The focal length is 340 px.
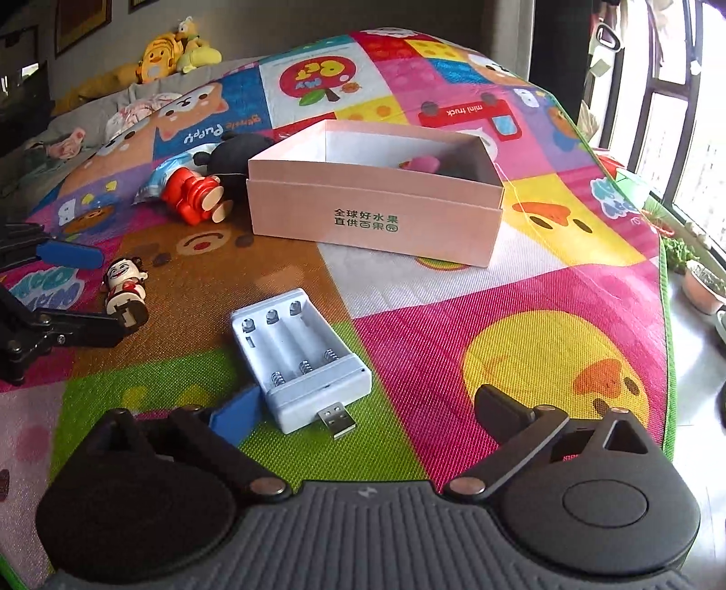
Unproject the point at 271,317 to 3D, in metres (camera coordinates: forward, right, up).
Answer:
(0.186, -0.054, -0.005)

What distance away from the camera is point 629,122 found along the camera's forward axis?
2.110m

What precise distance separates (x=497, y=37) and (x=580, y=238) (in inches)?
22.83

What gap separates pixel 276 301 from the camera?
188 millimetres

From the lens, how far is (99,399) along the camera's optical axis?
145mm

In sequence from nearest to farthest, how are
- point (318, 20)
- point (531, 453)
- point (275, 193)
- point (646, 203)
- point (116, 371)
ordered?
point (531, 453) → point (116, 371) → point (275, 193) → point (318, 20) → point (646, 203)

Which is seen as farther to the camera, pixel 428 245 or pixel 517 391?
pixel 428 245

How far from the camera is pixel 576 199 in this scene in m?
0.410

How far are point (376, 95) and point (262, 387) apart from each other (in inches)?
19.19

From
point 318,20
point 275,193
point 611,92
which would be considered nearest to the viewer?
point 275,193

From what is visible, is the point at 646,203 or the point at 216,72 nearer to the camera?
the point at 216,72

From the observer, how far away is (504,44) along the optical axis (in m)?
0.551

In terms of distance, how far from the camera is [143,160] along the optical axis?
1.324ft

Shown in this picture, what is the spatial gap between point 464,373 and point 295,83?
54.1 cm

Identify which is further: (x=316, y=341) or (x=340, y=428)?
(x=316, y=341)

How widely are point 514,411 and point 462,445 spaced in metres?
0.057

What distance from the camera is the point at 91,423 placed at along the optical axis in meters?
0.132

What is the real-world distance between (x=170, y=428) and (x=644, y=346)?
0.940 ft

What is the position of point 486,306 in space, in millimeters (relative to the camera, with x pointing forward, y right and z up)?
(220, 80, 1)

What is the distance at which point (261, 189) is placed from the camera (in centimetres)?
25.1

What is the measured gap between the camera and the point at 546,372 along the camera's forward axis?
177mm

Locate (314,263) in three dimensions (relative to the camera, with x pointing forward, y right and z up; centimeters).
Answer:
(25.1, -4.0, 3.3)

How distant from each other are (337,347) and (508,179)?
38.7 centimetres
